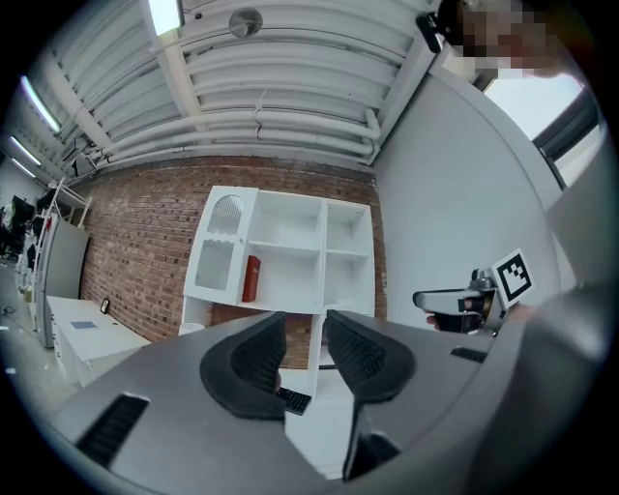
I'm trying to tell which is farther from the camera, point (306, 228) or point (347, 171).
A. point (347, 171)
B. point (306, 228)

A.

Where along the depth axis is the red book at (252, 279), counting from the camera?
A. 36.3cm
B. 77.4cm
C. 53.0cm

B.

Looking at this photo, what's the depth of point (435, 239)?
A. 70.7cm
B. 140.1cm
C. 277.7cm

A.

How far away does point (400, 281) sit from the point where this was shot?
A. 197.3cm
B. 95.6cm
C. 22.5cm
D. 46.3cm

B.

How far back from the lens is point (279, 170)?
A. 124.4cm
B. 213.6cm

A.

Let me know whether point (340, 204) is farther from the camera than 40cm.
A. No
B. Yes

B.

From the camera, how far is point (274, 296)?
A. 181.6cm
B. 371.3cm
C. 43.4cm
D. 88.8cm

D.

